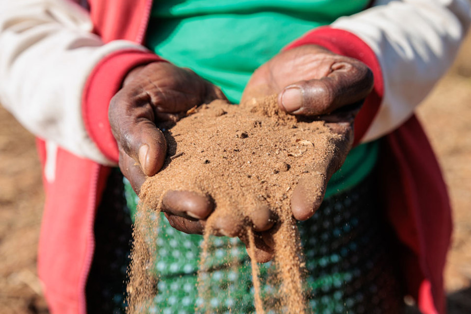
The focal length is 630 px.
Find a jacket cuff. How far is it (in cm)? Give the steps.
Pixel: (354, 52)
Edge pixels: (327, 26), (375, 114)
Span in pixels = √((375 − 327)² + (114 − 26)²) = 100 px
Real span ≈ 8.5 cm
Distance = focal length × real span / span in pixels = 630 × 8.5 / 100 = 53.5 cm
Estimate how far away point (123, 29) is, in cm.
57.6
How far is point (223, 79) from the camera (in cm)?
56.0
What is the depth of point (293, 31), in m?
0.566
